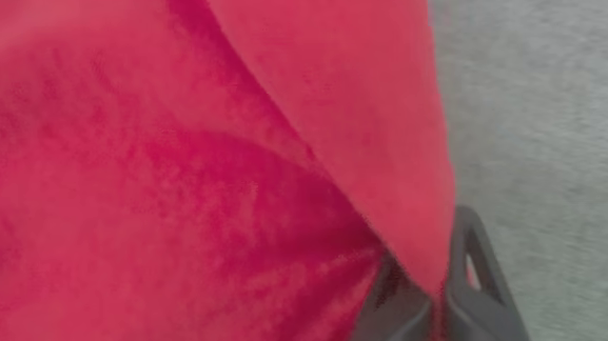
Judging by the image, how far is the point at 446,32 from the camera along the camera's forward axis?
6.38 inches

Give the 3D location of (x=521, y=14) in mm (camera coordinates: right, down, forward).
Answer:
(71, -52, 160)

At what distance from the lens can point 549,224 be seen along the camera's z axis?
5.88 inches

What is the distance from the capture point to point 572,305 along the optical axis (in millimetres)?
146

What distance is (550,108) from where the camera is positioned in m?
0.154

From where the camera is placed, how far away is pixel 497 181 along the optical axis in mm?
154

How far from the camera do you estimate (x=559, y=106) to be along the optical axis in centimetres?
15.3

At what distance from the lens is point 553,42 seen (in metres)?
0.157

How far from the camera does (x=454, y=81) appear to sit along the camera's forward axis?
0.159 m
